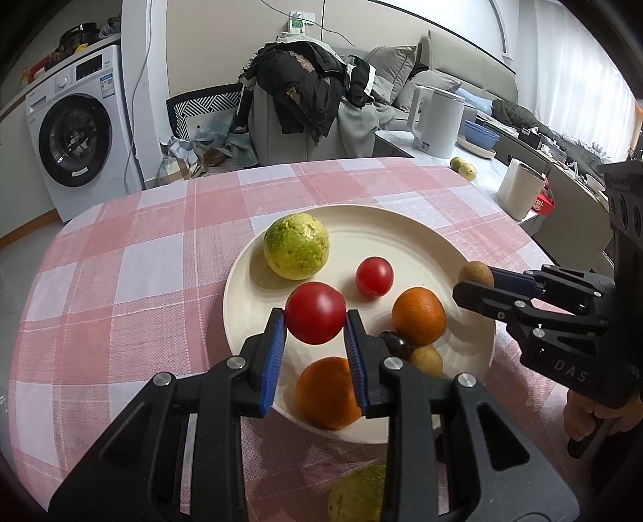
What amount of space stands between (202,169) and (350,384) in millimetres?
1210

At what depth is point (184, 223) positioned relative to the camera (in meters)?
0.244

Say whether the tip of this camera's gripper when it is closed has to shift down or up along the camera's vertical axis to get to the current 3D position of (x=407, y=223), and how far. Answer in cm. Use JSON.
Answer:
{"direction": "up", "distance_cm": 6.0}

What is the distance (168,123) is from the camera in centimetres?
115.2

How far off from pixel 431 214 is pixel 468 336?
17.3cm

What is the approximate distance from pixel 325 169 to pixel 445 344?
27.8cm

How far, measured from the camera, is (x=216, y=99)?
1280 millimetres

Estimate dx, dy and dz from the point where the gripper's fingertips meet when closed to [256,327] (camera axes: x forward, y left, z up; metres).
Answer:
(0.029, 0.039, -0.017)

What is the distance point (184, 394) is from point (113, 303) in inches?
6.65

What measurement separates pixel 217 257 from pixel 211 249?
14 millimetres

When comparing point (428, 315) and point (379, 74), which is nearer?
point (428, 315)

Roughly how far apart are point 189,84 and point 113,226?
1.506 m

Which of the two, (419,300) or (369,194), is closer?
(419,300)

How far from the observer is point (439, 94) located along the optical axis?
56.4 centimetres

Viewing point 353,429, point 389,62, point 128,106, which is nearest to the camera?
point 353,429

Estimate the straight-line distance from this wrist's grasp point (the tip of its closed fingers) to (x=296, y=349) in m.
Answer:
0.039

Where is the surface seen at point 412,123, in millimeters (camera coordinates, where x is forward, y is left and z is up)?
(653, -306, 399)

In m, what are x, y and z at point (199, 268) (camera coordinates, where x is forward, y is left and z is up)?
(0.201, 0.102, -0.016)

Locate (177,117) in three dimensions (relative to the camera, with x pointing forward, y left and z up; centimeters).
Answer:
(123.5, 87.8, 85.5)

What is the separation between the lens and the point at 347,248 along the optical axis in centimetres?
22.0

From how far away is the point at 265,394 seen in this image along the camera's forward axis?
67 millimetres

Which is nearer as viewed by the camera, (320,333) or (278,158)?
(320,333)

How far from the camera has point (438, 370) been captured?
0.409ft

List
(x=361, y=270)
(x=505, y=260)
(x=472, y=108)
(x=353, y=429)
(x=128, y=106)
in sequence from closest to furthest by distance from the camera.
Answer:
(x=353, y=429), (x=361, y=270), (x=505, y=260), (x=128, y=106), (x=472, y=108)

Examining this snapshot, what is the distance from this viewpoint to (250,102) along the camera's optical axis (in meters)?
1.110

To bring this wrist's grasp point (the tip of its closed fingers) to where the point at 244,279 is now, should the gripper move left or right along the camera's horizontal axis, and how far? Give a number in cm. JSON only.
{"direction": "left", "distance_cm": 5.1}

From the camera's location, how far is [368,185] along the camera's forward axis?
1.045 ft
